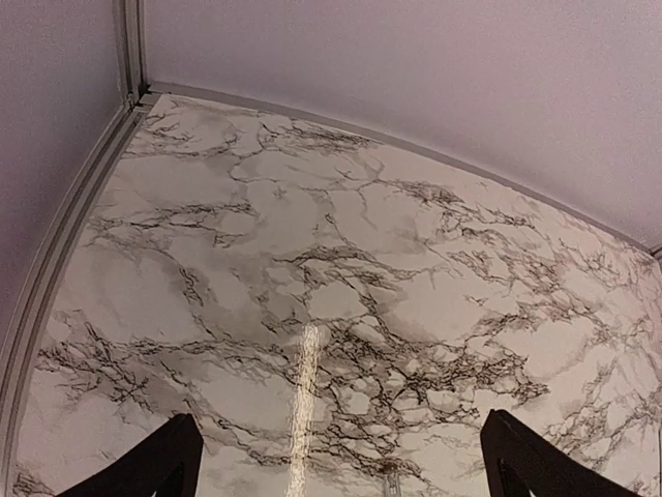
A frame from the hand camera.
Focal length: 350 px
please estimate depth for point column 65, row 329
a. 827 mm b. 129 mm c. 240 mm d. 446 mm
c
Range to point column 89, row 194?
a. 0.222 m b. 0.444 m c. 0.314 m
c
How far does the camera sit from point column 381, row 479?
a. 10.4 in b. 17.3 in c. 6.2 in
a
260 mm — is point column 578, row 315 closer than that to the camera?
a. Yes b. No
b
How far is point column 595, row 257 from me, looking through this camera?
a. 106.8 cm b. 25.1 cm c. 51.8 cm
c
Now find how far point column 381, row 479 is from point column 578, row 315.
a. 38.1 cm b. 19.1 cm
a
